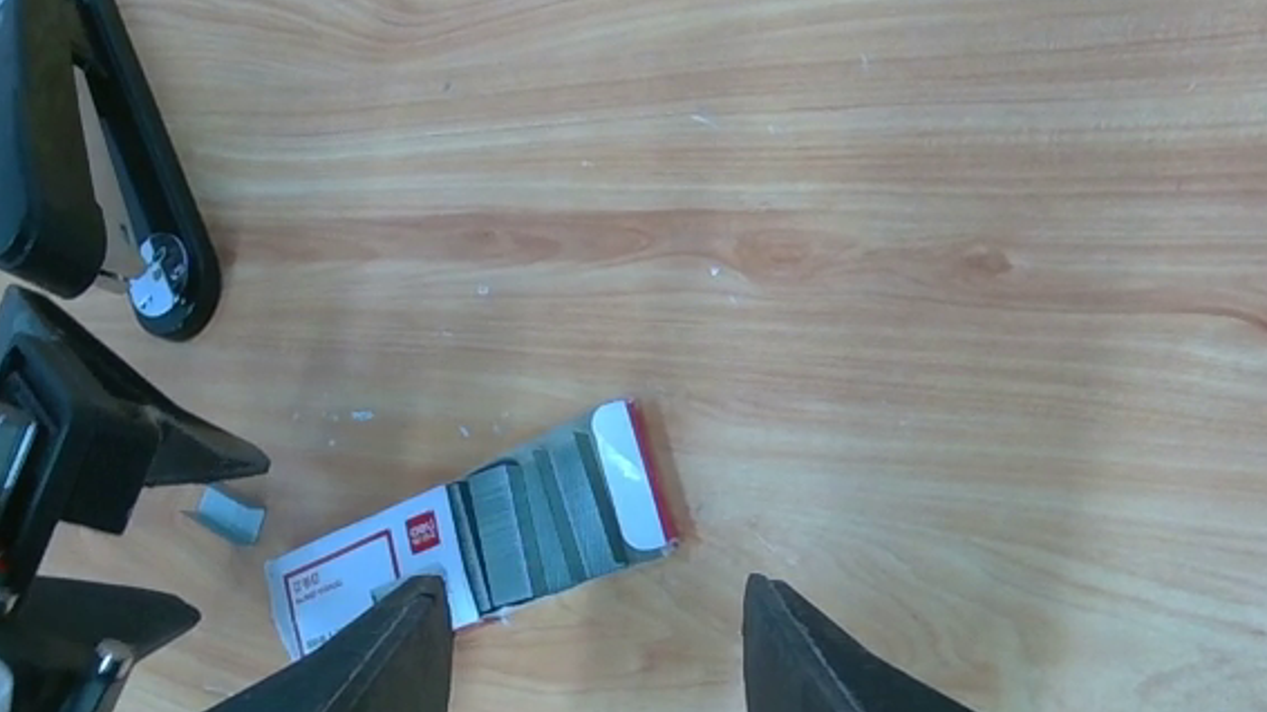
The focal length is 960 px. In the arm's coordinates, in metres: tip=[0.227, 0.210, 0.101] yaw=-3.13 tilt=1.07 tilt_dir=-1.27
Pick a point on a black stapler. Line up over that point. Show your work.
Black stapler: at (86, 204)
Spot straight below the gripper: (752, 606)
Error right in the image ≈ -0.188 m
Error up in the image ≈ 0.122 m
Image right, in the arm's axes = (cos(yaw), sin(yaw)) = (cos(-3.13), sin(-3.13)) = (-1.000, -0.012)
Image up, in the arm's axes = (-sin(yaw), cos(yaw)) = (0.012, -1.000)
Move = error right · image right + error up · image up = -0.188 · (-1.000, -0.012) + 0.122 · (0.012, -1.000) = (0.189, -0.120) m
Target = tip + move = (0.227, 0.210) + (0.189, -0.120) = (0.416, 0.090) m
Length of the move = √(0.189² + (-0.120)²) = 0.224 m
Lined up before moving (within 0.02 m)? 0.224 ≥ 0.02, so no
